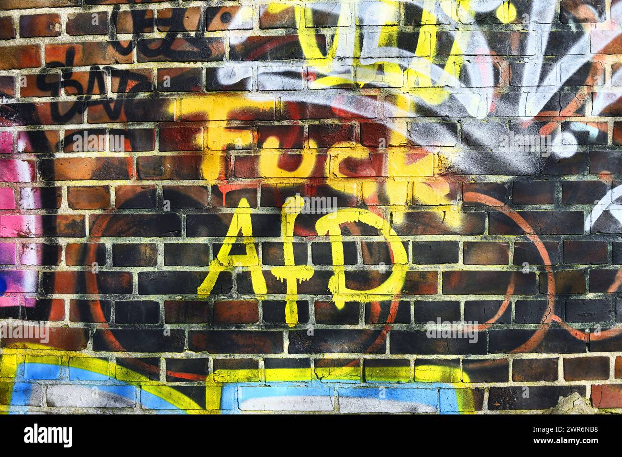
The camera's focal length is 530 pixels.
Along its longest axis, the dark brick at x=532, y=399 measures 0.22 metres.
Looking through the camera, the dark brick at x=532, y=399 is about 1.21 metres away.
